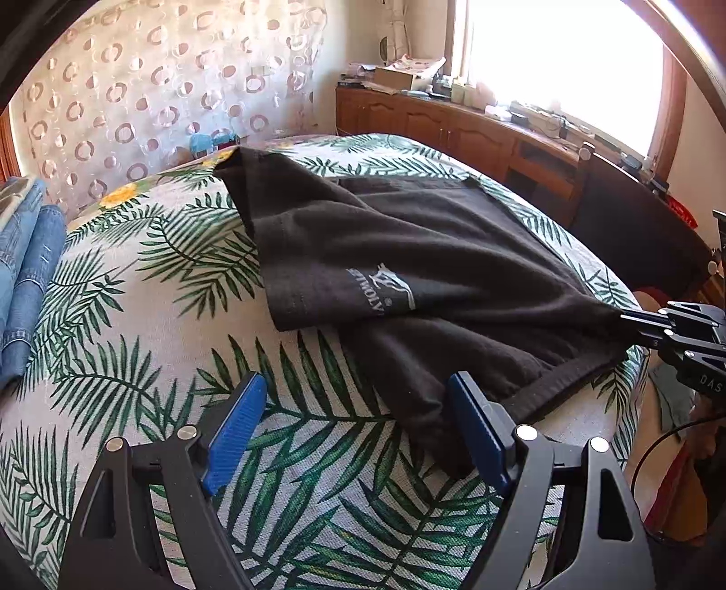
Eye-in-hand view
Say the depth of pixel (412, 436). (Unit: m) Reply in plain English.
Answer:
About 0.112 m from the camera.
In three-dimensional space, how far apart are pixel (313, 128) and pixel (520, 94)? (Unit: m) Reply in plain English.
Answer:
Straight line: 1.472 m.
farther from camera: pixel (301, 477) or pixel (520, 94)? Reply in plain English.
Answer:
The farther one is pixel (520, 94).
How far would I have to move to get from pixel (301, 477) to pixel (352, 434) in a straight line? (Unit: m) Reply in plain English.
Answer:
Close to 0.030 m.
How far is pixel (502, 172) from me, looking through this camera? (Unit: m) Reply in plain English.
Answer:
Estimated at 1.076 m.
Is pixel (466, 87) farther from the camera than pixel (352, 434)? (Y/N)
Answer:
Y.
what depth is pixel (313, 128) at
(Unit: m) Reply in plain English.
Answer:
1.789 m.
